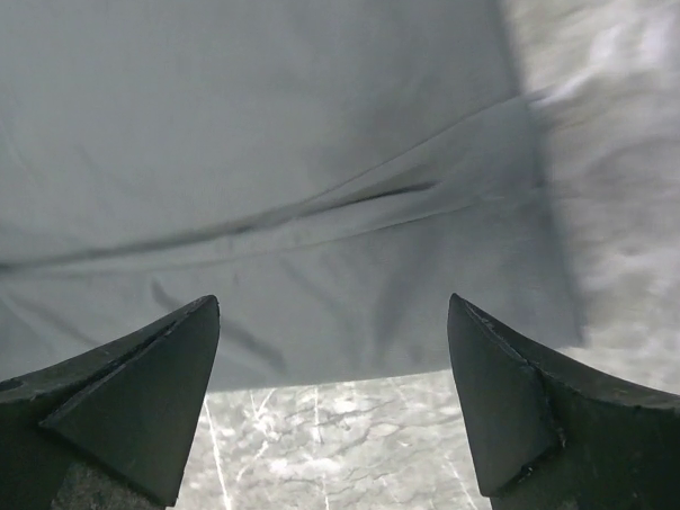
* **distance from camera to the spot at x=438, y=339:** 0.214 metres
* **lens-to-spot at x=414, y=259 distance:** 0.204 metres
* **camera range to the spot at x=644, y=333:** 0.183 metres
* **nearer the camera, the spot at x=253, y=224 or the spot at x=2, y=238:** the spot at x=253, y=224
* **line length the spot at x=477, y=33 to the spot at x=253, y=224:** 0.132 metres
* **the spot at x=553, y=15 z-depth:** 0.157 metres
